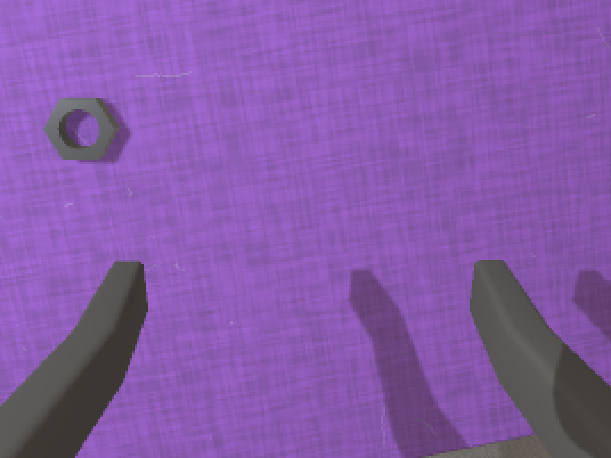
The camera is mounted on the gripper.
The nut at (62, 137) and pixel (258, 256) are 102mm apart.
Looking through the camera, the nut at (62, 137) is about 288mm away.
Seen from the camera, pixel (124, 110) lies at a depth of 299mm.
The distance from the camera to pixel (151, 311) is 321mm.
